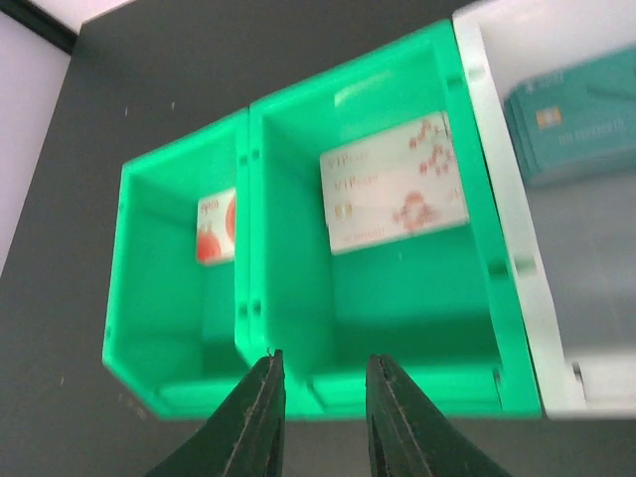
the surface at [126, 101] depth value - 46.8 centimetres
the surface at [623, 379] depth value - 14.9 centimetres
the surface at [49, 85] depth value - 61.4 centimetres
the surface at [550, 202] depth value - 21.4 centimetres
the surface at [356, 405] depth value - 20.3 centimetres
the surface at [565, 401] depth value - 15.8 centimetres
